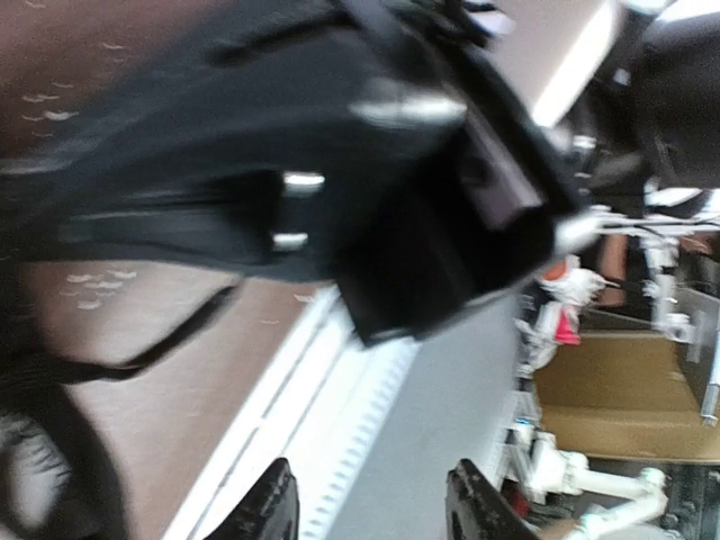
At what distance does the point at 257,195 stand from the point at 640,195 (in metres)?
0.160

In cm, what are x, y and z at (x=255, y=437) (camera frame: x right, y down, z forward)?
(-7.1, 9.8, 21.7)

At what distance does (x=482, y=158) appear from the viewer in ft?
0.202

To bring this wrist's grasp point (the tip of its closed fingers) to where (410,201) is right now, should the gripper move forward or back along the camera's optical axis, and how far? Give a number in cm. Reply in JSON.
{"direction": "back", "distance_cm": 2.1}

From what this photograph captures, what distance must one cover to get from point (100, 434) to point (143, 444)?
25mm

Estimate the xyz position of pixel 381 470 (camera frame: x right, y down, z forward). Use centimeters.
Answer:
(1.1, 17.3, 31.7)

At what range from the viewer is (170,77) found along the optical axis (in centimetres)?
5.2

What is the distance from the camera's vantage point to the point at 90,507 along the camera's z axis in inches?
5.05

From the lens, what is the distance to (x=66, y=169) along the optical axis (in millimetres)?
48

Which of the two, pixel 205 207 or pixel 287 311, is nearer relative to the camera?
pixel 205 207

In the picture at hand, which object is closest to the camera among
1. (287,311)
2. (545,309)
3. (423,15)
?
(423,15)

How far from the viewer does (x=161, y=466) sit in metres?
0.166

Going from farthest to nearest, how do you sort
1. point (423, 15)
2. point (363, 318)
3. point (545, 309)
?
point (545, 309) > point (363, 318) > point (423, 15)

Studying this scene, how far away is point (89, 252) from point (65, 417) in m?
0.122

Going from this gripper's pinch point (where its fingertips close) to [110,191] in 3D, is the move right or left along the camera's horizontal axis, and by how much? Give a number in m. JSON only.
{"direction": "left", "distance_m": 0.044}

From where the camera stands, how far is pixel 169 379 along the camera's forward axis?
17.5 centimetres

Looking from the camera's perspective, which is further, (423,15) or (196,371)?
(196,371)

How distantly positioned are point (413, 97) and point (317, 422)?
0.815 feet

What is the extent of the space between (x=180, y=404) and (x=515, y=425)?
665 millimetres

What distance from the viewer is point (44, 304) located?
0.125 metres

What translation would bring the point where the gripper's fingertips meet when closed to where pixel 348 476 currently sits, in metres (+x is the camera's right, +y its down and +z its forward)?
(-0.019, 0.106, 0.187)

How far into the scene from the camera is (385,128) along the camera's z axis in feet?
0.172

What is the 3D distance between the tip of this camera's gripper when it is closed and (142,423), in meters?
0.137

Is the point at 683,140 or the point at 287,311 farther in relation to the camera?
the point at 287,311

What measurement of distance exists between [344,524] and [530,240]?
0.306 m

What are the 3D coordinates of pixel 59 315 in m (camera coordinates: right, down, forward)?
(-0.139, 0.015, 0.130)

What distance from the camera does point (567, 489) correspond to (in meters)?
0.777
